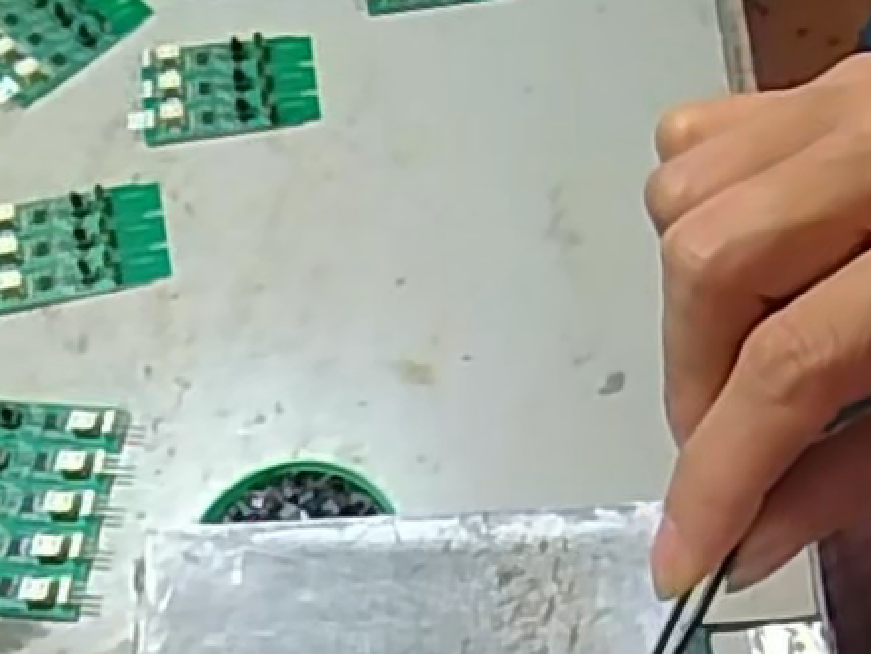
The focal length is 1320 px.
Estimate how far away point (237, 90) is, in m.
0.482
